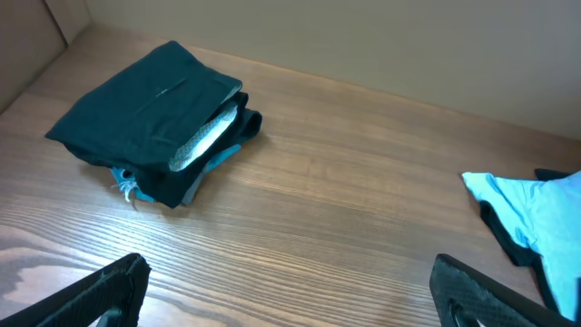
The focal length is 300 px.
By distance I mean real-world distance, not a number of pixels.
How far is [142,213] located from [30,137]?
0.276 meters

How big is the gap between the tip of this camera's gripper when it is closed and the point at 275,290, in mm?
435

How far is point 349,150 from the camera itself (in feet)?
2.248

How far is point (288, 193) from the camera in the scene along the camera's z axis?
59.5 cm

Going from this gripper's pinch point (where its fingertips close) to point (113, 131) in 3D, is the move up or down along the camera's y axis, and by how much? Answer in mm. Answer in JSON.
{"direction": "up", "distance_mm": 85}

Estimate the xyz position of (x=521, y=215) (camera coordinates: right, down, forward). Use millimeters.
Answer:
(521, 116, 660)

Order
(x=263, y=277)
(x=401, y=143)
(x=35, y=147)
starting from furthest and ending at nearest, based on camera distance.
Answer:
(x=401, y=143)
(x=35, y=147)
(x=263, y=277)

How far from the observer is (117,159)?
0.435 metres

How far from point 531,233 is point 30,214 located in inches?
38.21

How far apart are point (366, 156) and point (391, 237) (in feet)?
0.635

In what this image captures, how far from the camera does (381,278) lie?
1.758 ft

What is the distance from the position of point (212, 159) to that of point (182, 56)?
207 millimetres

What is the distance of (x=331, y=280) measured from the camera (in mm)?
517

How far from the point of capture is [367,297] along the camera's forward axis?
0.513 metres

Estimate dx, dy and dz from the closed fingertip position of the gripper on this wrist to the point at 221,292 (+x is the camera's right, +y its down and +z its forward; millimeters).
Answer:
(-113, 174, 379)

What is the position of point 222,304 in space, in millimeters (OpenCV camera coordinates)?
(-109, 223, 466)

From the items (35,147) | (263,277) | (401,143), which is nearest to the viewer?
(263,277)

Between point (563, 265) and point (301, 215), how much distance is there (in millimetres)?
559

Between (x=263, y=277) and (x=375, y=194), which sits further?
(x=375, y=194)

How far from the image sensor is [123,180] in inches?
19.88

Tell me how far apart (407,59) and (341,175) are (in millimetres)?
346

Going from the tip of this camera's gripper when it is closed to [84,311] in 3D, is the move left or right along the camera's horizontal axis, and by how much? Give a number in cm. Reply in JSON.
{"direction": "left", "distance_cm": 4.7}

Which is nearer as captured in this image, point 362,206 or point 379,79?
point 362,206

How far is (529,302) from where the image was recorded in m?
0.064

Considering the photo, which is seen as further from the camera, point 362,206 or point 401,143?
point 401,143

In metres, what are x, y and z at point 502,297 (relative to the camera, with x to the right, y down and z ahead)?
(0.047, 0.030, 0.065)

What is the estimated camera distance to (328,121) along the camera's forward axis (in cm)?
72.4
